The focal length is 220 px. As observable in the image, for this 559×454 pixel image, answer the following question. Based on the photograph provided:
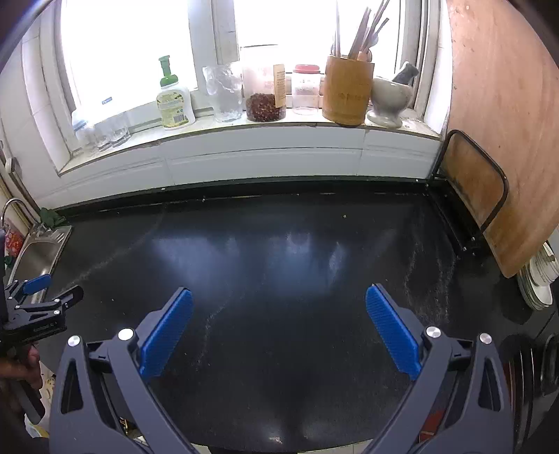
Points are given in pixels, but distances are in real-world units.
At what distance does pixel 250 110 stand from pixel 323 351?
1.489 ft

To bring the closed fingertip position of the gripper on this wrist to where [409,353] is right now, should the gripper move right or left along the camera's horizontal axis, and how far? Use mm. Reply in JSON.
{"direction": "right", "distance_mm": 50}

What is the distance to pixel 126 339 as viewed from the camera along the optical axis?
58 millimetres

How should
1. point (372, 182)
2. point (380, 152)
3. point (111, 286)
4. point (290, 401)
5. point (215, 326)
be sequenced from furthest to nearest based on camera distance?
point (372, 182) → point (380, 152) → point (111, 286) → point (215, 326) → point (290, 401)

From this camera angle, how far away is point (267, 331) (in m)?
0.305

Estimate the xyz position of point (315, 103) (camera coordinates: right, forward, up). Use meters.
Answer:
(0.073, 0.397, 0.270)

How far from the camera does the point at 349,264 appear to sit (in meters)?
0.379

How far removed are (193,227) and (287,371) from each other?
0.345 m

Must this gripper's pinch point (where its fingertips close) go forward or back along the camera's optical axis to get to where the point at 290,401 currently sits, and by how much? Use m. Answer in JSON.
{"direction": "forward", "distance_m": 0.103}

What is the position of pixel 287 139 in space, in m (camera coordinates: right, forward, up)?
(0.013, 0.410, 0.183)

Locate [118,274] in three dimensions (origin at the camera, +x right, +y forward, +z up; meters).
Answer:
(-0.357, 0.361, -0.099)

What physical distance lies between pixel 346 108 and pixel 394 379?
0.483 meters

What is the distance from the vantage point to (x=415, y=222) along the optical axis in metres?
0.441

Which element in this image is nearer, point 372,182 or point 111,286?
point 111,286

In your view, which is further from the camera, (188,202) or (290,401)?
(188,202)

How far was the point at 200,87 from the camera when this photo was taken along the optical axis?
37.4cm

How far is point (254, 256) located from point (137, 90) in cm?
51.0

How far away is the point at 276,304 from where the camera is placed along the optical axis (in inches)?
13.16

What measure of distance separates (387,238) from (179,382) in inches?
18.74

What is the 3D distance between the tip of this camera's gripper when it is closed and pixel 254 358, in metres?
0.219

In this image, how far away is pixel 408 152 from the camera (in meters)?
0.425

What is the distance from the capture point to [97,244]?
0.413 metres

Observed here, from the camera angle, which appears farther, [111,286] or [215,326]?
[111,286]

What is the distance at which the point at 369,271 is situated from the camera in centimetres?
36.8

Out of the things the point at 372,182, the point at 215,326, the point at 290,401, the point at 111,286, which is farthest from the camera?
the point at 372,182

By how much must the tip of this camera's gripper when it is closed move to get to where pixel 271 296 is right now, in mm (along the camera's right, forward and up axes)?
(-16, 214, -76)

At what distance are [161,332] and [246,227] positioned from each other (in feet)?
1.217
